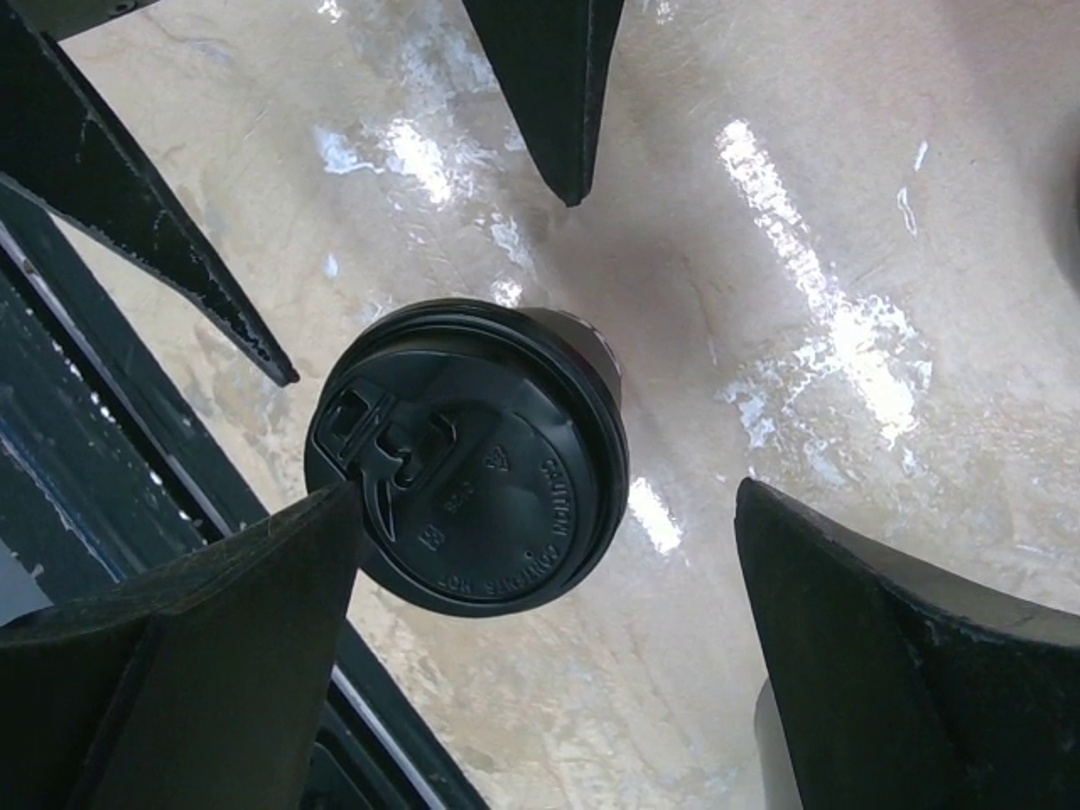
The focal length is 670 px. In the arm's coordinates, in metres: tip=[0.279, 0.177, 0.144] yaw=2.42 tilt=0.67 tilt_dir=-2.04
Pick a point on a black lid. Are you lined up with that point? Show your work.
Black lid: pixel (475, 426)
Where the gripper would land if lowered straight down: (558, 474)
Gap right in the image ≈ -0.021 m
Gap up in the image ≈ 0.011 m
Image right, in the arm's axes = (cos(yaw), sin(yaw)) = (cos(2.42), sin(2.42)) = (-0.751, 0.661)
Image up, in the arm's axes = (-sin(yaw), cos(yaw)) = (-0.661, -0.751)
Move = gap right × image right + gap up × image up = -0.021 × (-0.751, 0.661) + 0.011 × (-0.661, -0.751) = (0.009, -0.022) m
Target = tip + move = (0.279, 0.177) + (0.009, -0.022) = (0.288, 0.155) m
Distance to move = √(0.009² + (-0.022)²) = 0.024 m
Lined up (within 0.02 m)? 0.024 ≥ 0.02, so no
